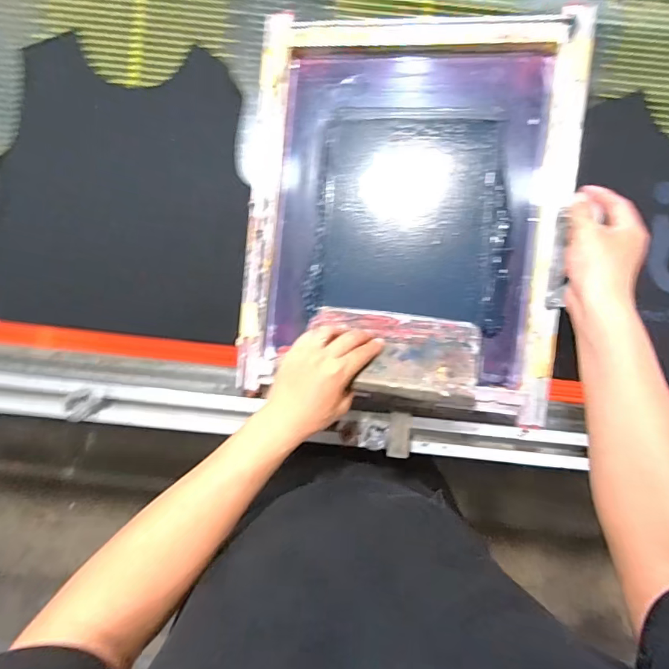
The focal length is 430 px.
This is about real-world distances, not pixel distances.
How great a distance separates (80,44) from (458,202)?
1.863 ft

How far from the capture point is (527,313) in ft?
1.733

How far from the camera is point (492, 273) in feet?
1.779

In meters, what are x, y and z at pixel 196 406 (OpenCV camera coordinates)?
(-0.210, 0.109, 0.661)

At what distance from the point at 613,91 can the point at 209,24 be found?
0.581 metres

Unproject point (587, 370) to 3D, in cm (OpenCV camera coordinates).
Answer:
(24.6, 3.5, 41.3)

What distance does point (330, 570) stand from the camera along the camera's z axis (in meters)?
0.331

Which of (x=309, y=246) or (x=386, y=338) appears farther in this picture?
(x=309, y=246)

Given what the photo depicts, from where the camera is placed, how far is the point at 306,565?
33.8 centimetres

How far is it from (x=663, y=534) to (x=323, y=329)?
35.4 cm

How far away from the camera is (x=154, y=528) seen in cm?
35.4

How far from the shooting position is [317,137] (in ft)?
1.918

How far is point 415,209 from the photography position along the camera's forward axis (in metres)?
0.574

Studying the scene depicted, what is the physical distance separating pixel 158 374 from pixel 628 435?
57.5cm

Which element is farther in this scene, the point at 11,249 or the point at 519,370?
the point at 11,249

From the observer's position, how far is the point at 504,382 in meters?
0.554

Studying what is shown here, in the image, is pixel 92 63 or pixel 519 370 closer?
pixel 519 370

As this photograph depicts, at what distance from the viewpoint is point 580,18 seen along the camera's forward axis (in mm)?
496

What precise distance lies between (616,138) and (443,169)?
25.9 cm

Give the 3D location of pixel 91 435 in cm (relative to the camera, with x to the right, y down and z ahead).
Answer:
(-78.8, 32.8, 141.3)

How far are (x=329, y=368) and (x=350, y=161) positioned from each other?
0.973ft
